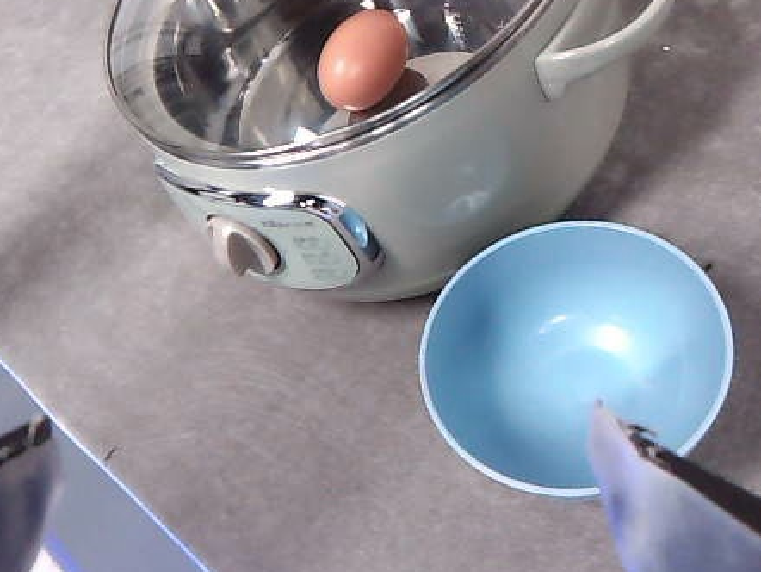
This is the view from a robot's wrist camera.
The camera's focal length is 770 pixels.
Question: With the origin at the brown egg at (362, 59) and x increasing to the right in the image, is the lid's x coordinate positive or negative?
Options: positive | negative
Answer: negative

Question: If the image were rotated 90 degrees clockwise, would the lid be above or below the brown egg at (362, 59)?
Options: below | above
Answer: above

